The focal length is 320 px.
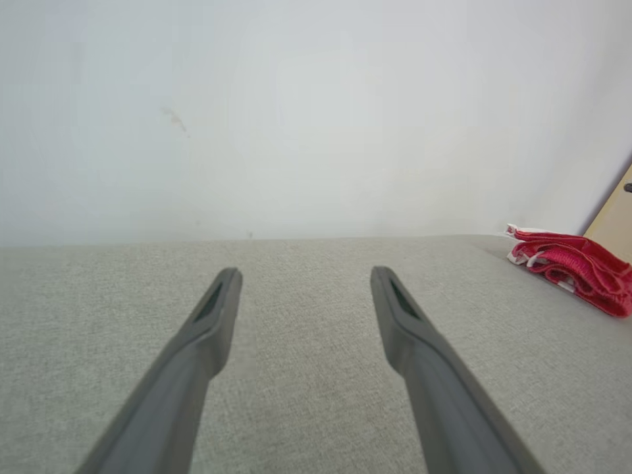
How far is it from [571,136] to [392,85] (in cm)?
63.1

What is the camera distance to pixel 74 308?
18.7 centimetres

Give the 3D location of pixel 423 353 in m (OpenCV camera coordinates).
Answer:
(0.023, 0.025, 0.072)

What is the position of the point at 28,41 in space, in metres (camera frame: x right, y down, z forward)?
(-0.296, -0.202, 0.300)

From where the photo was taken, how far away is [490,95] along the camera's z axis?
65.6 cm

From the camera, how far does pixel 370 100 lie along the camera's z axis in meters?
0.534

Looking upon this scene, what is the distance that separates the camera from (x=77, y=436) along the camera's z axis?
0.412ft

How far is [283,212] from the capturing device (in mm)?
564

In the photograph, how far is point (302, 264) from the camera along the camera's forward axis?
0.304 meters

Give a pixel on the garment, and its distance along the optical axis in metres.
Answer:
[588,276], 0.378 metres

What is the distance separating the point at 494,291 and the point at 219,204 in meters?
0.382

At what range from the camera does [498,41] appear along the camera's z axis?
59.8 centimetres

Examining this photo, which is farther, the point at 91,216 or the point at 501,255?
the point at 501,255

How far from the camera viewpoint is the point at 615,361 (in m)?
0.286

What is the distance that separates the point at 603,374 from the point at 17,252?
0.464m

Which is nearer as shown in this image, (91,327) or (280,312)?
(91,327)

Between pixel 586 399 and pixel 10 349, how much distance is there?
0.353m

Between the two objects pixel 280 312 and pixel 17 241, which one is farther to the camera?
pixel 17 241
